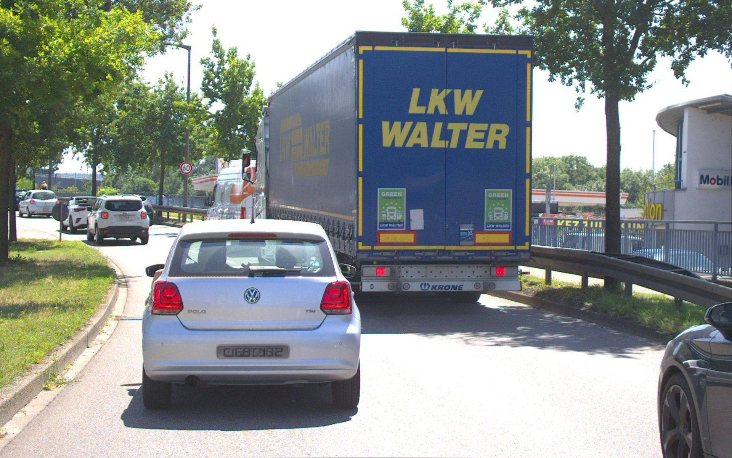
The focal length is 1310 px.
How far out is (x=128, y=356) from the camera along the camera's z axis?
13.6m

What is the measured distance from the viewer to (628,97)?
2013 centimetres

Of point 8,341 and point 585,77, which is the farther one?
point 585,77

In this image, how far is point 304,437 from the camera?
8.83 m

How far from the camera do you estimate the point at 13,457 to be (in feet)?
26.2

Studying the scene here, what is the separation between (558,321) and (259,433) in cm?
966

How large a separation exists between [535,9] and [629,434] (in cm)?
1341

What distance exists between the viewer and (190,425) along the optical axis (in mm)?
9406

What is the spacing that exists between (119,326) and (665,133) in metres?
46.1

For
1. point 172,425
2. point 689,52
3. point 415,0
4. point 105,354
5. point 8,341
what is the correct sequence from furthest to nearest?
point 415,0 > point 689,52 > point 105,354 > point 8,341 > point 172,425

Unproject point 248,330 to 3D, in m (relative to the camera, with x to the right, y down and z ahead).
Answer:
(-0.83, 0.76, 9.40)

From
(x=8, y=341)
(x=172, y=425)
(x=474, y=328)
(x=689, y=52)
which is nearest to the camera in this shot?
(x=172, y=425)

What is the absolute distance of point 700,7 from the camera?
63.5 ft

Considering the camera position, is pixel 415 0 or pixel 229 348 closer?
pixel 229 348

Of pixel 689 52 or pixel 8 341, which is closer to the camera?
pixel 8 341

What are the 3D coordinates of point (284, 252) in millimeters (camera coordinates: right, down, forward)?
(-592, 211, 9756)

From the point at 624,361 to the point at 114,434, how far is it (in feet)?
21.1

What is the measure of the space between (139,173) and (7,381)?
6742 cm

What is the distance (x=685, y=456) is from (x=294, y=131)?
21.5 meters

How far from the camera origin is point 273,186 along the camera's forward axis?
32515 millimetres

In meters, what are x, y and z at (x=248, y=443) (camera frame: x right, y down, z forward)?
(-0.77, 1.46, 8.80)

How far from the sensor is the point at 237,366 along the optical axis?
30.6ft

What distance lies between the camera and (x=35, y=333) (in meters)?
13.8
